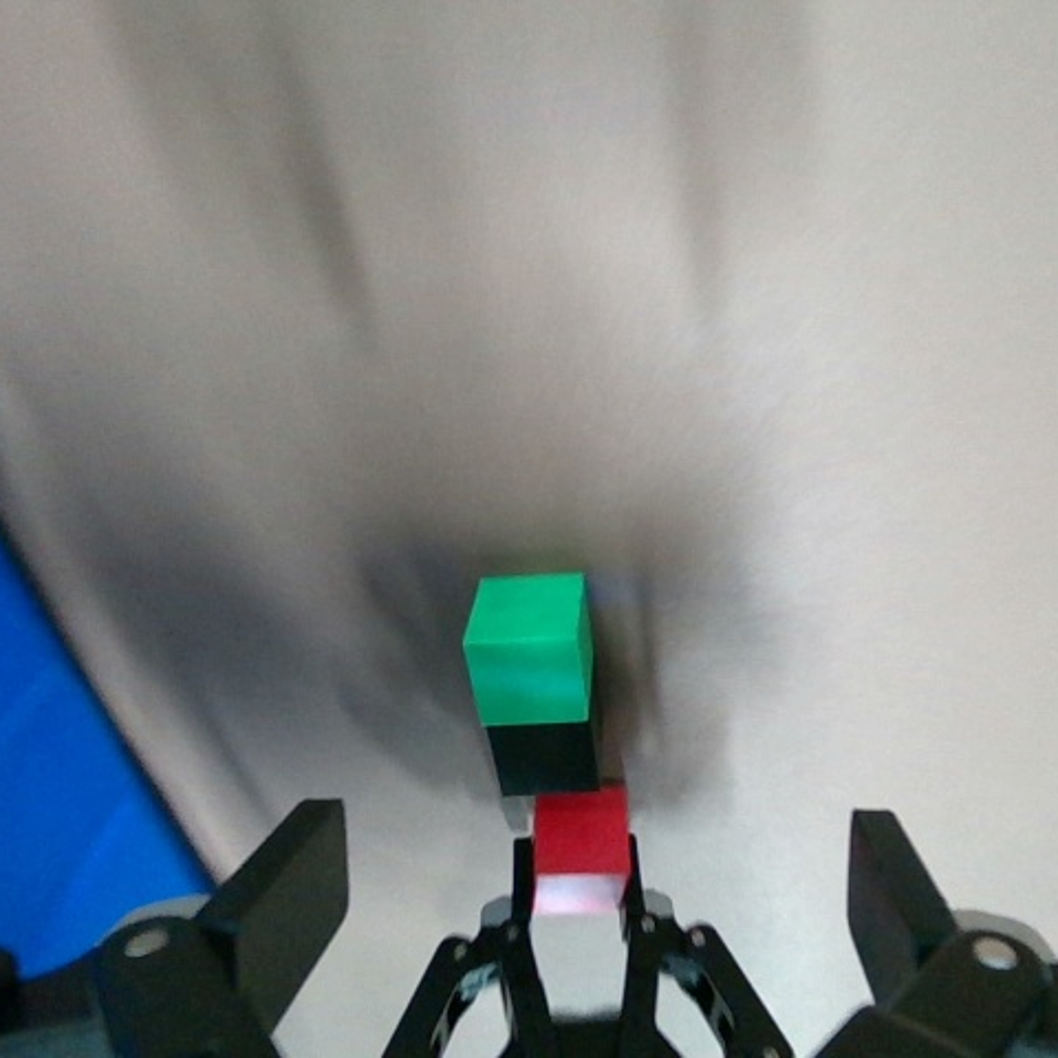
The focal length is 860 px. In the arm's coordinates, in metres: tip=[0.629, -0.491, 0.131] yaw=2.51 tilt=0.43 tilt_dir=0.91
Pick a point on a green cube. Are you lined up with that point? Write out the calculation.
Green cube: pixel (525, 633)
Going straight down, the gripper lands at: (620, 561)
Error right in the picture ≈ -0.025 m
Error up in the picture ≈ -0.005 m
Picture right, in the arm's axes = (cos(yaw), sin(yaw)) = (cos(2.51), sin(2.51)) = (-0.807, 0.590)
Picture up, in the arm's axes = (-sin(yaw), cos(yaw)) = (-0.590, -0.807)
Move = error right × picture right + error up × picture up = -0.025 × (-0.807, 0.590) + (-0.005) × (-0.590, -0.807) = (0.023, -0.011) m
New position = tip + move = (0.629, -0.491) + (0.023, -0.011) = (0.652, -0.502) m
Length of the move = √(0.023² + (-0.011)²) = 0.025 m
Lined up (within 0.02 m)? 0.025 ≥ 0.02, so no
